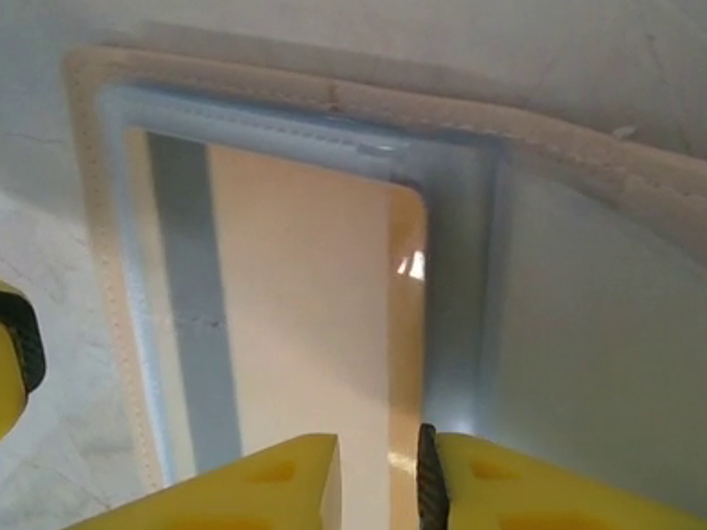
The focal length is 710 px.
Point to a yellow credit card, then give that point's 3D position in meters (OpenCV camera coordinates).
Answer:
(310, 310), at (-0.006, 0.007, 0.109)

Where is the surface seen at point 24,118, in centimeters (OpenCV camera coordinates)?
(-6.9, -3.1, 14.8)

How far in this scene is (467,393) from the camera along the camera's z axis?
0.347 ft

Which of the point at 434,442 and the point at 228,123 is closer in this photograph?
the point at 434,442

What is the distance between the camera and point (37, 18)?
131mm

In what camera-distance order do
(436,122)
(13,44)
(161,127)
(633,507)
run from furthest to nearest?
(13,44)
(161,127)
(436,122)
(633,507)

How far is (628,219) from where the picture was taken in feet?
0.272

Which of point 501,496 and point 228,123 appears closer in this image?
point 501,496

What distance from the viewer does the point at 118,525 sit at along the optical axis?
7.0 cm

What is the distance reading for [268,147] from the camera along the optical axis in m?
0.101

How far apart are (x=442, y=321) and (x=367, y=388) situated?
18 millimetres

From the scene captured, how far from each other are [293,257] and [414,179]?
0.025 metres

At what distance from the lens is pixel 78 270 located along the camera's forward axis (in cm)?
16.0

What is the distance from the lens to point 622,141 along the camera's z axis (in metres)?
0.079

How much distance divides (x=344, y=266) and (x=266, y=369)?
0.029 m

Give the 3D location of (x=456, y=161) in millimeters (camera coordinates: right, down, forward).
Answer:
(13, -13, 89)

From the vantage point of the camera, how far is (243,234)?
0.110 meters

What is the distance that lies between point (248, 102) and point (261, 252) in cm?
2.3
